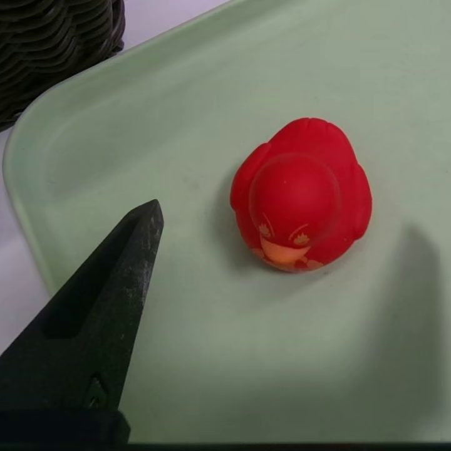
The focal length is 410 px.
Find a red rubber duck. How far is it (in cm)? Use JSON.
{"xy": [300, 195], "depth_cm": 10.8}
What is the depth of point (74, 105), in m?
0.16
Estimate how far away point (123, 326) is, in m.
0.09
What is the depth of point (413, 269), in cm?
14.1
